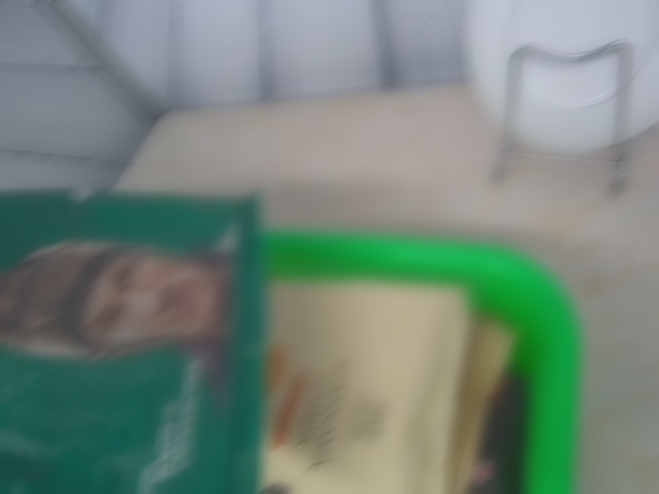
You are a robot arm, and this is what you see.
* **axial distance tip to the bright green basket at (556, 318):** 15.0 centimeters
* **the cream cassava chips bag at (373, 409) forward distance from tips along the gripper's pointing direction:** 12.6 centimeters
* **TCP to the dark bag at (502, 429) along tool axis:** 11.9 centimeters
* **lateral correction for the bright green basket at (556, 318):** right
